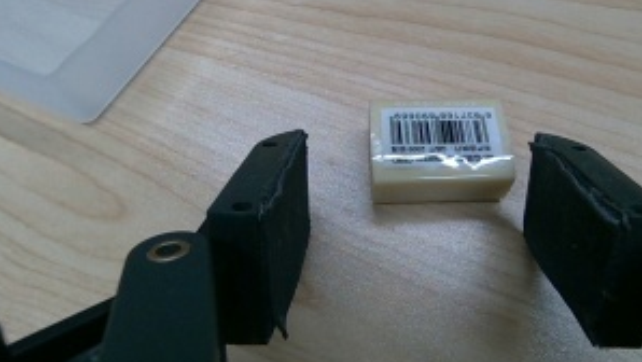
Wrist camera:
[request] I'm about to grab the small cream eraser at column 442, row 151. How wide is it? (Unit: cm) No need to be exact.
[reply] I'd put it at 3 cm.
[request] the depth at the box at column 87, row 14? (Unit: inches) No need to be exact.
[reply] About 6 in from the camera.
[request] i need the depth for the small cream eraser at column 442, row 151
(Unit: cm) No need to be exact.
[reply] 11 cm, roughly.
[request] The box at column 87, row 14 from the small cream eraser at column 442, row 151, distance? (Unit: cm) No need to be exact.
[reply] Best guess: 12 cm.
